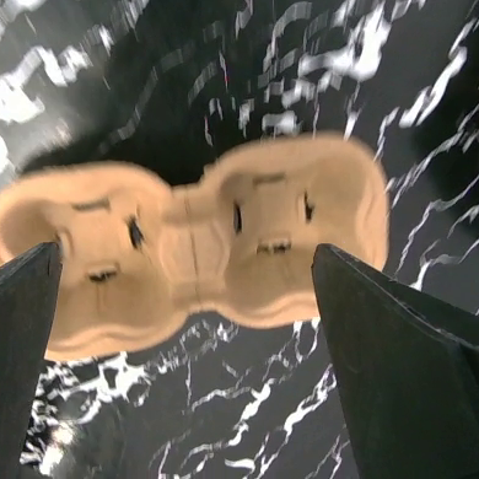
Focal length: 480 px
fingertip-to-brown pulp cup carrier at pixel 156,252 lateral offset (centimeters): left: 1.6
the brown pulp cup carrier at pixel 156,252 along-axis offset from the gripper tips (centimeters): 6.0
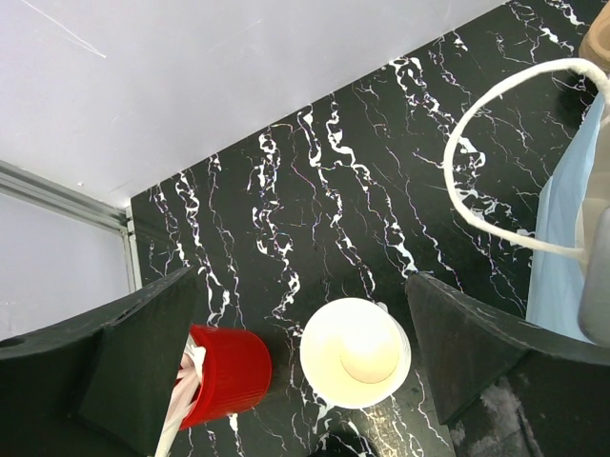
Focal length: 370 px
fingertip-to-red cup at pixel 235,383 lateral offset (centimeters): left: 7.5
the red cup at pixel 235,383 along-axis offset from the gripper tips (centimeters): 5.3
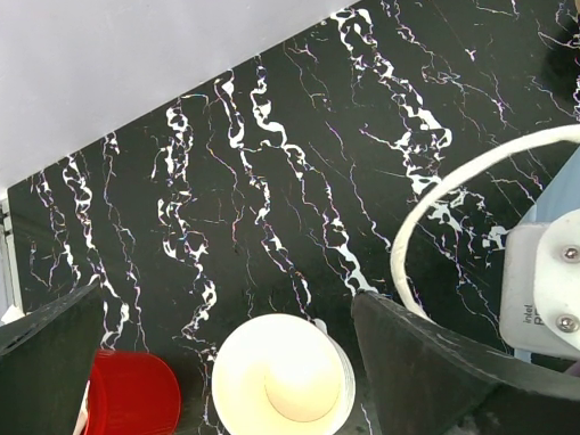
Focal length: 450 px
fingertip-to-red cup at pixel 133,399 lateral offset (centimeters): left: 8.4
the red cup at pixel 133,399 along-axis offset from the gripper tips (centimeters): 6.3
